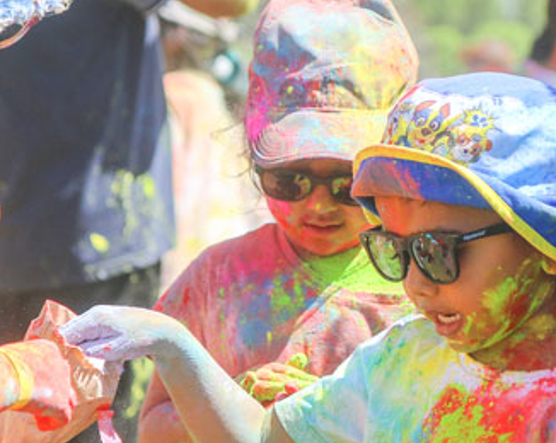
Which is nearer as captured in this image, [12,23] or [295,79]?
[12,23]

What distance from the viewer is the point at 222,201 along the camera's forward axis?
230 inches

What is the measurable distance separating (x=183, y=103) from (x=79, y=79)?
222cm

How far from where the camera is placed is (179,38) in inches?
242

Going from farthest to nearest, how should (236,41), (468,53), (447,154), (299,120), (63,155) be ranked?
(468,53), (236,41), (63,155), (299,120), (447,154)

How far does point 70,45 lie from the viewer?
376cm

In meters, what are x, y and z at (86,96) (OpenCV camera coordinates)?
(-0.46, -0.30, 3.78)

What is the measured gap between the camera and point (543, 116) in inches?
89.5

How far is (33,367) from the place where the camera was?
2.20 m

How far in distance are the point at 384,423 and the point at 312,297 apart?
46 cm

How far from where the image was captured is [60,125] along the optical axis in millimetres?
3763

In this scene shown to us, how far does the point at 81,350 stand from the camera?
2.28 m

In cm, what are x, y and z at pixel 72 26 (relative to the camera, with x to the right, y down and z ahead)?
(-49, -46, 376)

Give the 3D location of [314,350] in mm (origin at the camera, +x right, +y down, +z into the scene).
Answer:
(64, 225, 2759)

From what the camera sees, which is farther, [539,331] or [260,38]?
[260,38]

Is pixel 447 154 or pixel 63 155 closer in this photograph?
pixel 447 154

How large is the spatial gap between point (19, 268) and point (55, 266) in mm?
85

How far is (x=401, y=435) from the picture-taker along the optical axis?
2367 mm

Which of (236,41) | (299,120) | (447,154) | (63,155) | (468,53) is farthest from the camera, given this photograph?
(468,53)

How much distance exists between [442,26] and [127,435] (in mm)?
37749

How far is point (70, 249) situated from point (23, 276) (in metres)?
0.13

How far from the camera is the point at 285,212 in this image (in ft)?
9.26

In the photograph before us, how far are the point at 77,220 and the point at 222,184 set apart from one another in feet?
7.10
